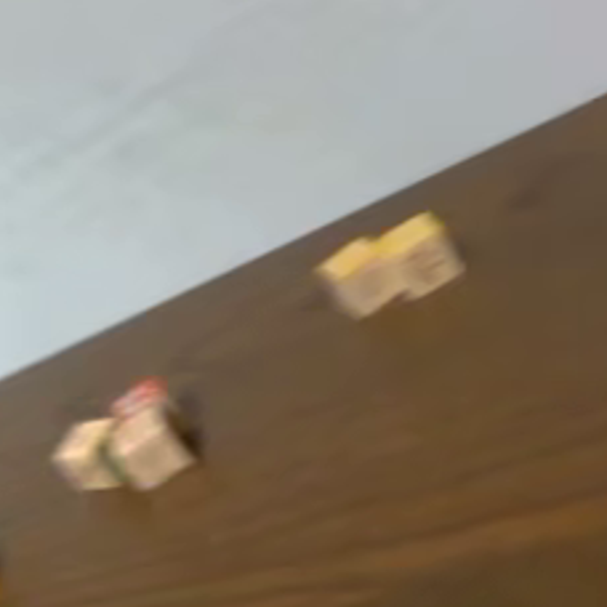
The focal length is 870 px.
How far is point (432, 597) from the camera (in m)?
0.310
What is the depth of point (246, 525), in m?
0.399
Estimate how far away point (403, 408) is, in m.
0.402
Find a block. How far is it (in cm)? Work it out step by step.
Position in the image: (419, 254)
Opposite edges: (404, 221), (436, 288)
Size in the image = √((436 - 404)² + (288 - 221)²) = 74 px
Real size ≈ 4.0 cm
Depth = focal length · real size / size in the image = 870 · 4.0 / 74 = 47.0 cm
